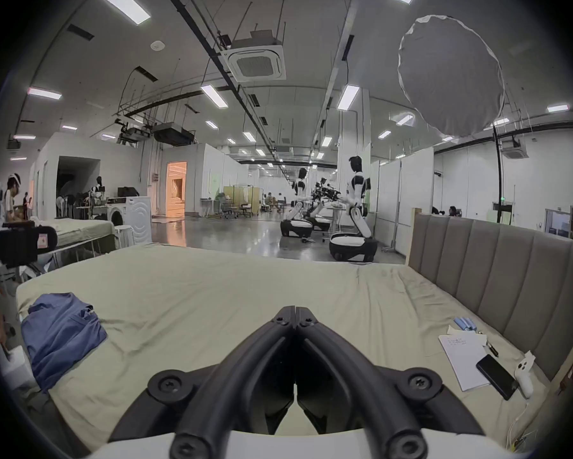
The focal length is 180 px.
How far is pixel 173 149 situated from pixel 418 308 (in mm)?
9113

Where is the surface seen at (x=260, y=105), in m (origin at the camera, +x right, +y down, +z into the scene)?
(-1.174, -5.432, 6.733)

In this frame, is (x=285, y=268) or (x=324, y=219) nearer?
(x=285, y=268)

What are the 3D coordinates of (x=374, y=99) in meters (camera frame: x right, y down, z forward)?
(3.410, -5.189, 5.448)

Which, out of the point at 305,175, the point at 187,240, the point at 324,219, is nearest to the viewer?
the point at 187,240

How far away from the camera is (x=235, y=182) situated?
815.9 centimetres

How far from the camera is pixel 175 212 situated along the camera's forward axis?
719.6 centimetres

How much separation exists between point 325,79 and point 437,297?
22.755ft

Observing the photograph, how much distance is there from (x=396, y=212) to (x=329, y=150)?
5.903m

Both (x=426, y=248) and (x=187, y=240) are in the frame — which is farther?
(x=187, y=240)

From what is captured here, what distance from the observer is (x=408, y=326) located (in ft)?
1.368

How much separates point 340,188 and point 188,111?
7975mm

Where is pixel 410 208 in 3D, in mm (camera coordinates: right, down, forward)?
(2070, -360, 2558)

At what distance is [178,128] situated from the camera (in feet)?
17.853

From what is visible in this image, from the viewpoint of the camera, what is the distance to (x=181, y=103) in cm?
604.9

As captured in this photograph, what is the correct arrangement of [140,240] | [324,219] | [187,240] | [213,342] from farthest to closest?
[324,219] > [187,240] > [140,240] > [213,342]

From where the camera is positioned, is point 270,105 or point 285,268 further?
point 270,105

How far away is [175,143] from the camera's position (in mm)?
6107

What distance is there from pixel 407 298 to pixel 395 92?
749.4cm

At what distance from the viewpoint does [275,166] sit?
8.143 meters

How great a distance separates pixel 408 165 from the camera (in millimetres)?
2575

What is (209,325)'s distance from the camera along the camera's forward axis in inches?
16.81

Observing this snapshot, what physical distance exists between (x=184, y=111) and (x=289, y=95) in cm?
477.6
